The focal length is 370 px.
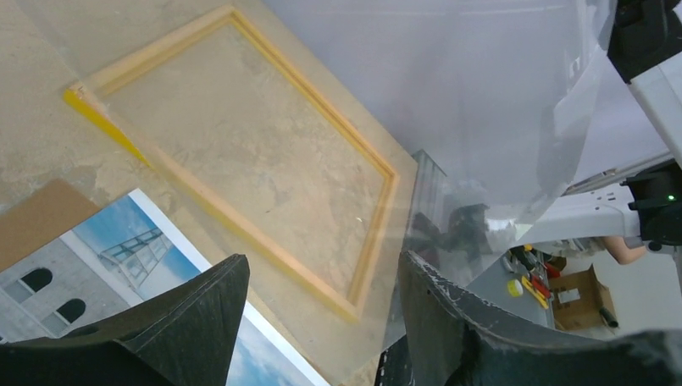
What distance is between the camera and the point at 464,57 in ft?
2.222

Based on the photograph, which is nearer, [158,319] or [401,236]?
[158,319]

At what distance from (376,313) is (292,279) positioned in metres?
0.159

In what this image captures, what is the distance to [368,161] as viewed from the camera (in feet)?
2.350

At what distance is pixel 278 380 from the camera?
40.0 cm

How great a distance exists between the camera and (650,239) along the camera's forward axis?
46.2cm

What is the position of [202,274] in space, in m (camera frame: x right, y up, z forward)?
(-0.043, -0.026, 0.113)

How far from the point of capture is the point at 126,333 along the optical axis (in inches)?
2.70

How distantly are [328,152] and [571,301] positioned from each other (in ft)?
6.805

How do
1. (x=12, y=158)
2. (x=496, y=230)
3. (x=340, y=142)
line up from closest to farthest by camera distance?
(x=12, y=158) < (x=496, y=230) < (x=340, y=142)

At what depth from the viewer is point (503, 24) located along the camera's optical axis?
0.611 metres

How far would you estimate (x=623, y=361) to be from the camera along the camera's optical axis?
38 mm

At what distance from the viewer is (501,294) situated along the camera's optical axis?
2.811 feet

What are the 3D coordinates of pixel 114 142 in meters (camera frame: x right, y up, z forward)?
(-0.245, 0.054, 0.392)

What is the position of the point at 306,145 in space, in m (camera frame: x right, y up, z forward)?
(-0.058, 0.080, 0.609)

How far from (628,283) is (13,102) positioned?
2.748 meters

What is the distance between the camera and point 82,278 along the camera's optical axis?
318 mm

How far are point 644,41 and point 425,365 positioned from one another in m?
0.404

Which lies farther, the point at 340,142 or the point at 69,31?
the point at 340,142

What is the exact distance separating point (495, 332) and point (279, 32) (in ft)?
2.362

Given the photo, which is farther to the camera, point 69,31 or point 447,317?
point 69,31

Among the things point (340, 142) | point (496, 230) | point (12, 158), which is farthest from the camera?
point (340, 142)

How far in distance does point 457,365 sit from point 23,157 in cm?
41.0
